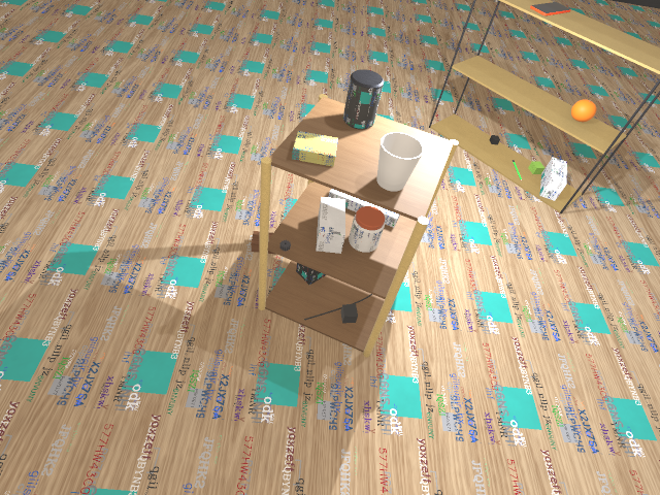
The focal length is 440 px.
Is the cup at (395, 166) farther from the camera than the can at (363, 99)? nope
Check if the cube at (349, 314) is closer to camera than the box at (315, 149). nope
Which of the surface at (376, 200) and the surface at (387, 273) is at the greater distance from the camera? the surface at (387, 273)
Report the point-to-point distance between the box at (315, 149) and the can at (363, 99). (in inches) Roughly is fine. around 7 in
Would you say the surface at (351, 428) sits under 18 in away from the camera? nope
